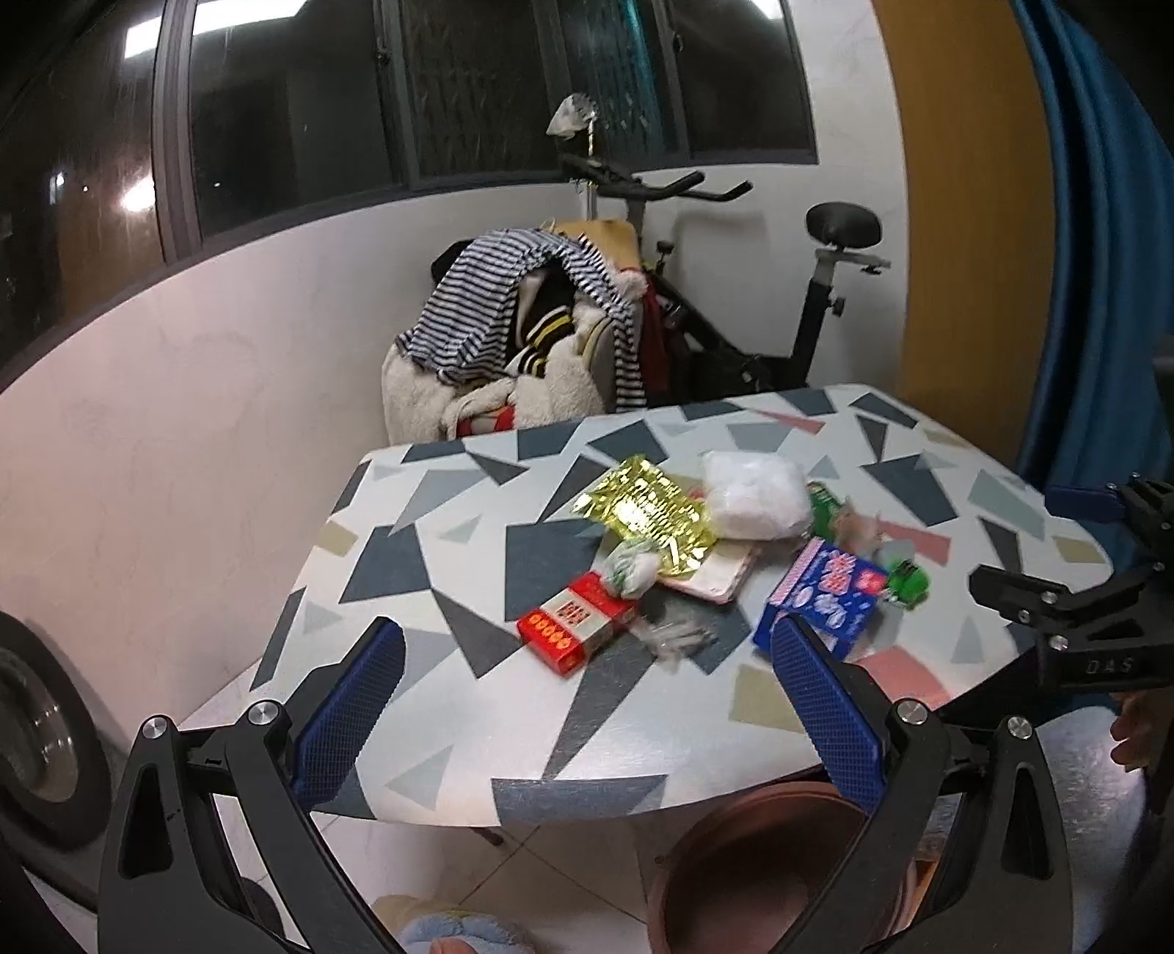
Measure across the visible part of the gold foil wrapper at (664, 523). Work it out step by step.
Real span ≈ 13.2 cm
Endpoints: (600, 478), (707, 553)
Apparent span = √((707 - 600)² + (553 - 478)²) = 131 px
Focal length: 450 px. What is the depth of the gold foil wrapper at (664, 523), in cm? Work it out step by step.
Depth = focal length × real span / apparent span = 450 × 13.2 / 131 = 45.3 cm
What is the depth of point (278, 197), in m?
0.835
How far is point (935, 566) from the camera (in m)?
0.346
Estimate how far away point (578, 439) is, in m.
0.680
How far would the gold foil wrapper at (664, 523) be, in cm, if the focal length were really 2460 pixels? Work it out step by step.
Depth = focal length × real span / apparent span = 2460 × 13.2 / 131 = 247.9 cm
